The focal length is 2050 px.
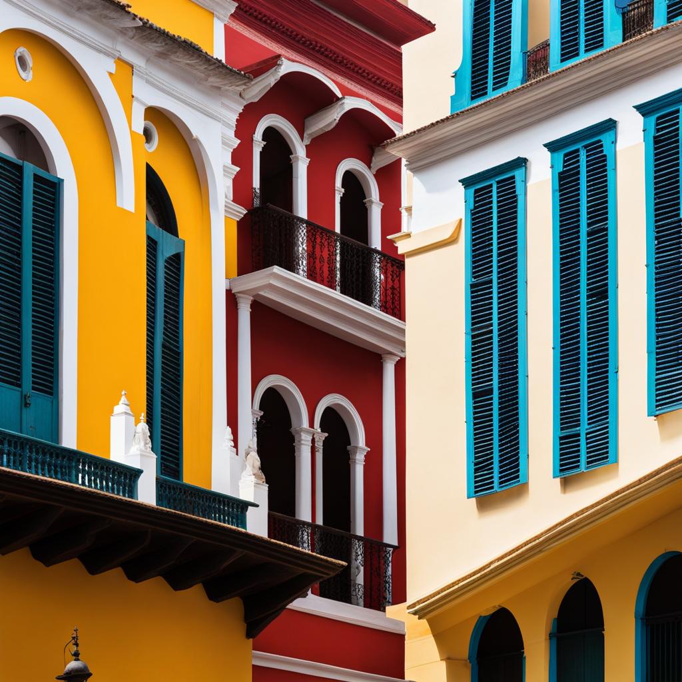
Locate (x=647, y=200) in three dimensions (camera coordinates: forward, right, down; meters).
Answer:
(18.50, 2.77, -1.27)

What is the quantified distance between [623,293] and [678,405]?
4.12ft

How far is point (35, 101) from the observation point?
18688 mm

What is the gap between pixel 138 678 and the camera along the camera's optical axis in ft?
59.0

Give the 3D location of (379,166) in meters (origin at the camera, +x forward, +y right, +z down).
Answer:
(25.42, 0.48, -2.16)

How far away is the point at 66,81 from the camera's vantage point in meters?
19.2

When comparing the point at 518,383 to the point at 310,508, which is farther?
the point at 310,508

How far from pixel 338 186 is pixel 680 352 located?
7701mm

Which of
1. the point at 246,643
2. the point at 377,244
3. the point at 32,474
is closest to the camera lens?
the point at 32,474

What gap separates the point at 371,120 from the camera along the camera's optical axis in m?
25.2

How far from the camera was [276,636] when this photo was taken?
21.4 m

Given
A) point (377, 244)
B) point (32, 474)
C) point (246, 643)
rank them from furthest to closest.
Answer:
point (377, 244)
point (246, 643)
point (32, 474)

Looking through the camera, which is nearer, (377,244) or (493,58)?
(493,58)

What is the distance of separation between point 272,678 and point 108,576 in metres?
3.77

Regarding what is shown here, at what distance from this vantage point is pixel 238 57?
23.3m

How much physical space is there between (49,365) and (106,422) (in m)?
0.78

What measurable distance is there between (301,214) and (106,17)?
505cm

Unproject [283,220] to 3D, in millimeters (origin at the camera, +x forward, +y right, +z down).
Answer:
(23203, -653, -1362)

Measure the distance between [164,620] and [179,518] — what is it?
138 cm

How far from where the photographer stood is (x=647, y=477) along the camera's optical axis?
1753 cm

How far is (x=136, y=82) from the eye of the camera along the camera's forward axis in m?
20.0

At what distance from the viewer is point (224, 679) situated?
749 inches
